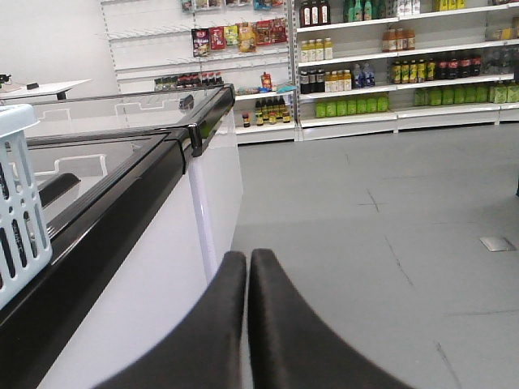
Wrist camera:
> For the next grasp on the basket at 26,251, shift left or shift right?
left
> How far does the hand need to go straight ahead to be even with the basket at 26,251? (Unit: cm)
21
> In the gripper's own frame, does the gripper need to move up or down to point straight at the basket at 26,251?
down
